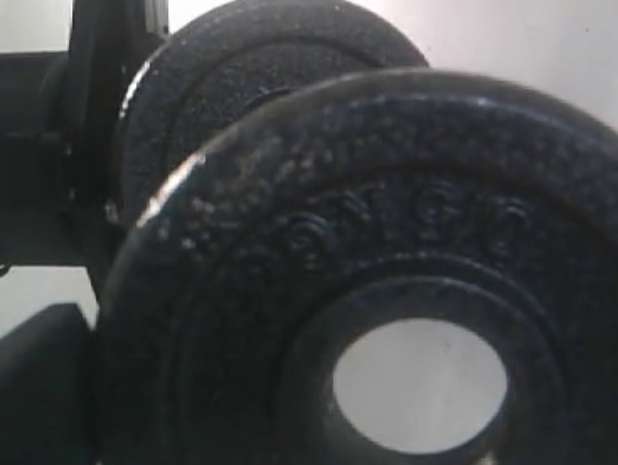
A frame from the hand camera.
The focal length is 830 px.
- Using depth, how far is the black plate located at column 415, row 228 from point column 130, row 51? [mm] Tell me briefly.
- About 172 mm, straight-line.
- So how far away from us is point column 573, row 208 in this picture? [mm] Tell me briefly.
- Roughly 92 mm.
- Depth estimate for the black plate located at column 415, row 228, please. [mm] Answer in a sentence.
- The camera is 94 mm from the black plate located at column 415, row 228.
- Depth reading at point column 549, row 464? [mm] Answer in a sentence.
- That's 97 mm.
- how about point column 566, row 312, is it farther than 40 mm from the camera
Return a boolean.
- True
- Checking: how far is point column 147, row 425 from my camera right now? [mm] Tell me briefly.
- Around 99 mm.
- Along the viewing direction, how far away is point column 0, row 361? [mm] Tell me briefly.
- Around 91 mm.
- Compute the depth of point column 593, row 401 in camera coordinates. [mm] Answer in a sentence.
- It's about 96 mm away.
